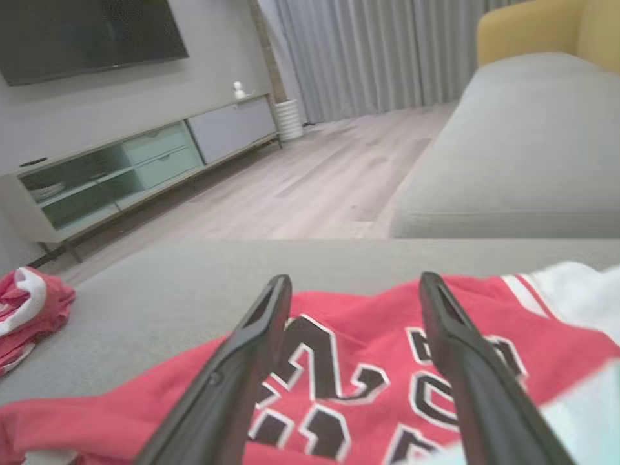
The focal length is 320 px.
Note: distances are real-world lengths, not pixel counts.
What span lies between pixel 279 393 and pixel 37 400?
6.18 inches

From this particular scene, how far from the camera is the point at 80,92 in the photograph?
2089mm

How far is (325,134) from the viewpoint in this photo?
3.256m

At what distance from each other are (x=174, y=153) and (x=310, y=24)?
2330 mm

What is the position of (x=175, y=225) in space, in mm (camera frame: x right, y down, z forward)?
(-746, -33, 1902)

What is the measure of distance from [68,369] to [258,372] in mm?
315

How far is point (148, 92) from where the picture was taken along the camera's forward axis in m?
2.434

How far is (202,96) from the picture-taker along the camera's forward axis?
280.0 centimetres

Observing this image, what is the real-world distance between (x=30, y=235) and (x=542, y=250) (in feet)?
7.530

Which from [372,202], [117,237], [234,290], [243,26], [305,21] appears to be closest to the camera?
[234,290]

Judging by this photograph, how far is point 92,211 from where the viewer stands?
1920 millimetres

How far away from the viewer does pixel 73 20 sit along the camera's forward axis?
6.499 ft

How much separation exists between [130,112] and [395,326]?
261.5 cm

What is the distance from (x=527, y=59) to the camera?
1.715 metres

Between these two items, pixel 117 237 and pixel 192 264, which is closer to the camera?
pixel 192 264

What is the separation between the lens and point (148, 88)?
95.86 inches

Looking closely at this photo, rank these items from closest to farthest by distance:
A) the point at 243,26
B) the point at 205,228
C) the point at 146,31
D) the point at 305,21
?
the point at 205,228 → the point at 146,31 → the point at 243,26 → the point at 305,21

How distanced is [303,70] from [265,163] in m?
1.702

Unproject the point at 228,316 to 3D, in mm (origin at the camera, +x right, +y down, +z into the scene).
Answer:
(-72, 76, 291)

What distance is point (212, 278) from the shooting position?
1.229ft

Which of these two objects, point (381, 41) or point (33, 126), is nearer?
point (33, 126)

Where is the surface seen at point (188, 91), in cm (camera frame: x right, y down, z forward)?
(-93.3, -109.6, 269.3)

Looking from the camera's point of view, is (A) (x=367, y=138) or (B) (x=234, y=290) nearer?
(B) (x=234, y=290)
